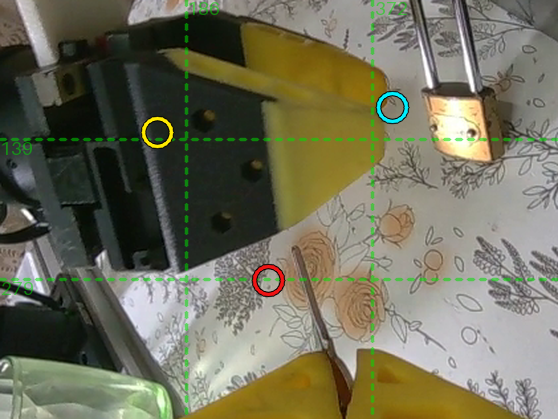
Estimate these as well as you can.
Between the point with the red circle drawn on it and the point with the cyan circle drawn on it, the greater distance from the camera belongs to the point with the red circle drawn on it.
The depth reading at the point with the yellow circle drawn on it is 13 cm.
